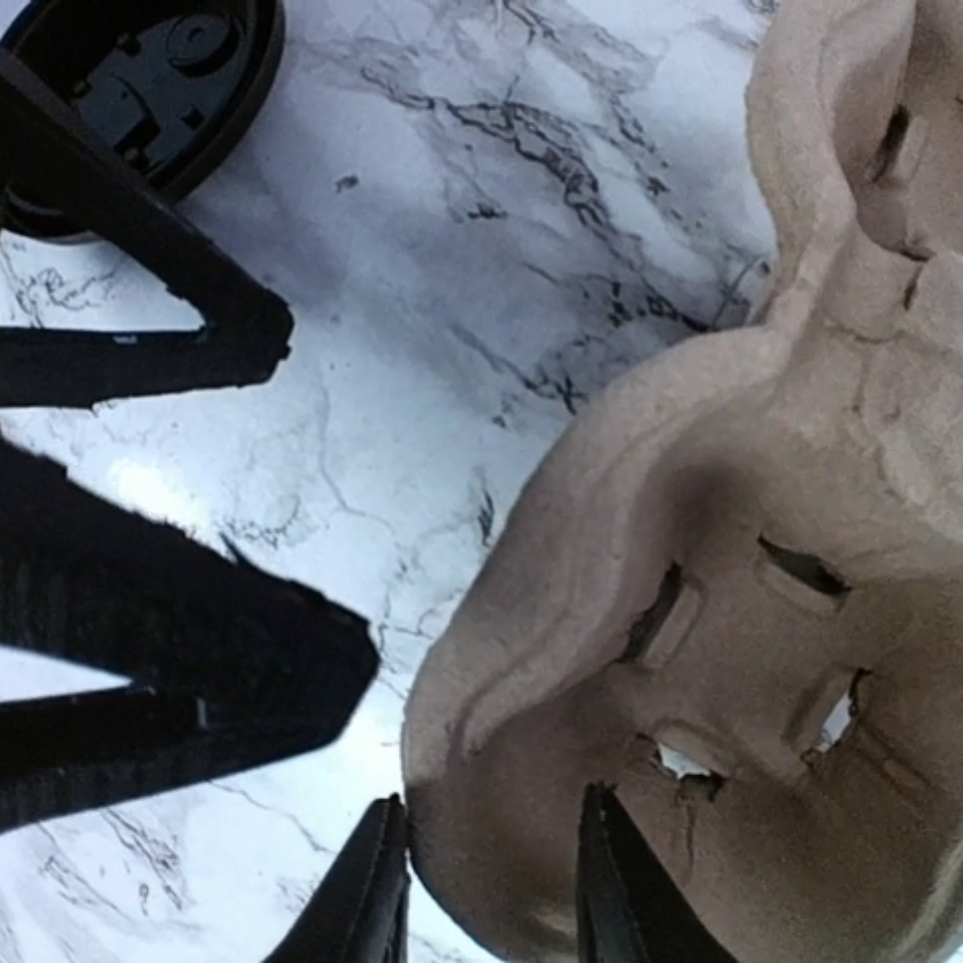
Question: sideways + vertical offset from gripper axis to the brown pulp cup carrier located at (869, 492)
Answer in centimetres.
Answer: Go 5.4 cm right and 4.6 cm up.

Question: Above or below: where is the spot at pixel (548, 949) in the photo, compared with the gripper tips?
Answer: The spot at pixel (548, 949) appears below the gripper tips in the photo.

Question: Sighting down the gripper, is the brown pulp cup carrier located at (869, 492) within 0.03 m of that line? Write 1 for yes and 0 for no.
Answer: 0

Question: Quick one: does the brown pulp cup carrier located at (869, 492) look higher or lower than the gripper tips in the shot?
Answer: The brown pulp cup carrier located at (869, 492) is higher in the shot.

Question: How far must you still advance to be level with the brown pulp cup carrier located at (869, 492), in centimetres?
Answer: Looks like 1.8 cm.

